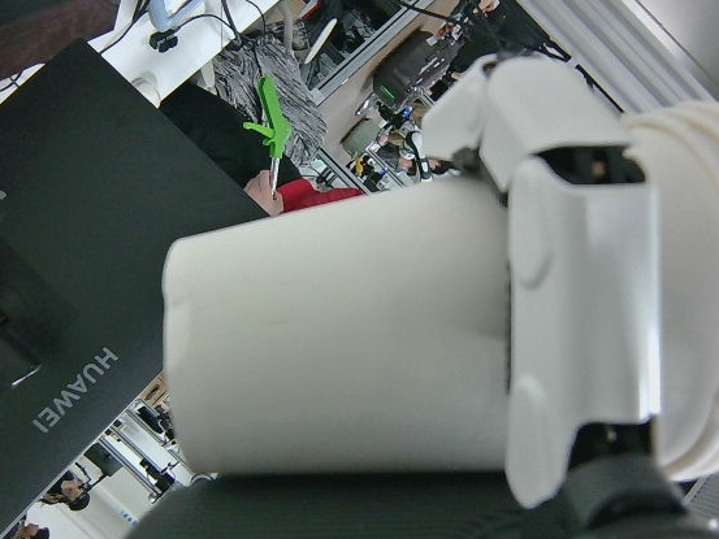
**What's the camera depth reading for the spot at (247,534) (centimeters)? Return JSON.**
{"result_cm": 10.0}

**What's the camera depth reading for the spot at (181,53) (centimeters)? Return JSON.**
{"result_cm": 107.7}

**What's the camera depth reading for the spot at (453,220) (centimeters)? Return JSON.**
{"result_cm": 11.5}

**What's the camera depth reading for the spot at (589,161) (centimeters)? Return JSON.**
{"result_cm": 8.5}

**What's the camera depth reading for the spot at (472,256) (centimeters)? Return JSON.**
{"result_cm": 11.0}

